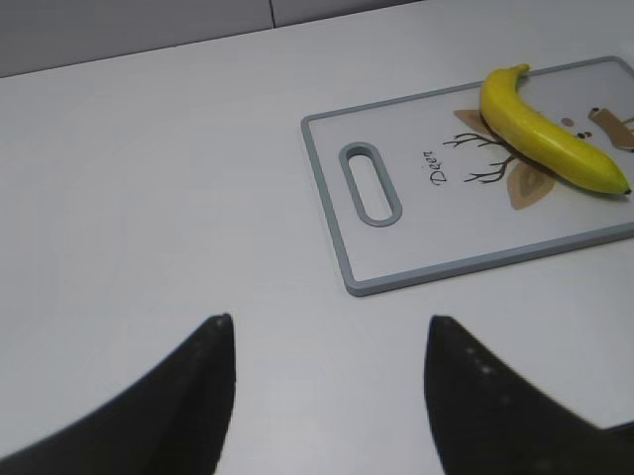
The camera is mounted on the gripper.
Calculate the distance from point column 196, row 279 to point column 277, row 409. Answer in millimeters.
132 millimeters
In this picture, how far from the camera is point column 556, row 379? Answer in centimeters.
33.5 centimeters
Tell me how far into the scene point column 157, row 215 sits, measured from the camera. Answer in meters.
0.458 meters
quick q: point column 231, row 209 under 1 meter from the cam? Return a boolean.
True
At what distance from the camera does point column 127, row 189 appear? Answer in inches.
19.0 inches
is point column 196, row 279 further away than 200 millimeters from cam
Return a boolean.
True
